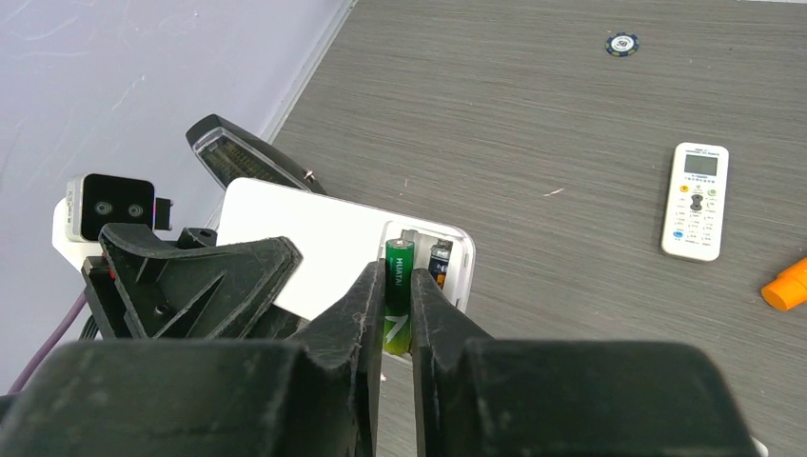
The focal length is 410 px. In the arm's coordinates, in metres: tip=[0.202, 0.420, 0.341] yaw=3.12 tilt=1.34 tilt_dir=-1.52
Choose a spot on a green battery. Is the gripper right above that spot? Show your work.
Green battery: pixel (399, 254)
Where the gripper would land: (397, 276)
Error right in the image ≈ 0.005 m
Error up in the image ≈ 0.003 m
Image right, in the arm's axes = (cos(yaw), sin(yaw)) = (cos(3.12), sin(3.12)) = (-1.000, 0.022)
Image up, in the arm's axes = (-sin(yaw), cos(yaw)) = (-0.022, -1.000)
Move = error right × image right + error up × image up = 0.005 × (-1.000, 0.022) + 0.003 × (-0.022, -1.000) = (-0.005, -0.003) m
Target = tip + move = (0.202, 0.420) + (-0.005, -0.003) = (0.197, 0.417) m
Distance to move = √((-0.005)² + (-0.003)²) = 0.006 m
Lined up (within 0.02 m)? 0.006 < 0.02, so yes
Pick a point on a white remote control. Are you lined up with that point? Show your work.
White remote control: pixel (696, 199)
Where the gripper would land: (397, 276)
Error right in the image ≈ 0.221 m
Error up in the image ≈ 0.162 m
Image right, in the arm's axes = (cos(yaw), sin(yaw)) = (cos(3.12), sin(3.12)) = (-1.000, 0.022)
Image up, in the arm's axes = (-sin(yaw), cos(yaw)) = (-0.022, -1.000)
Move = error right × image right + error up × image up = 0.221 × (-1.000, 0.022) + 0.162 × (-0.022, -1.000) = (-0.225, -0.157) m
Target = tip + move = (0.202, 0.420) + (-0.225, -0.157) = (-0.023, 0.263) m
Distance to move = √((-0.225)² + (-0.157)²) = 0.274 m
Lined up (within 0.02 m)? 0.274 ≥ 0.02, so no
